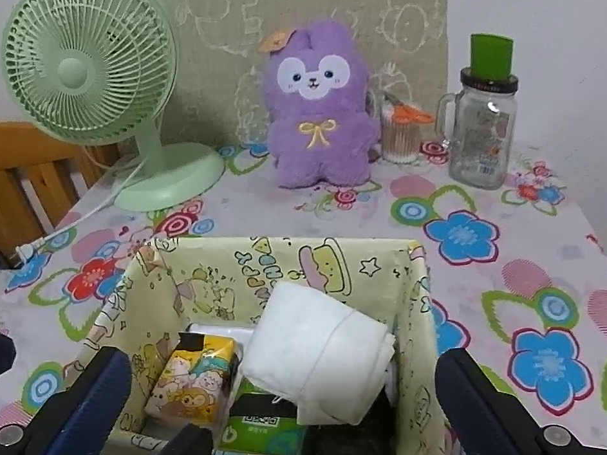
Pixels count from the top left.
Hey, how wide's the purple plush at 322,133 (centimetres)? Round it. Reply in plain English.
Edge to edge, the purple plush at 322,133 spans 12 cm.

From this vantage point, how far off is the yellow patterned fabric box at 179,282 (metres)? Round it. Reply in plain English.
The camera sees the yellow patterned fabric box at 179,282 at a depth of 0.29 m.

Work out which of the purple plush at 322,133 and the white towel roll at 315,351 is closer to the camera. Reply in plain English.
In this photo, of the purple plush at 322,133 and the white towel roll at 315,351, the one closer to the camera is the white towel roll.

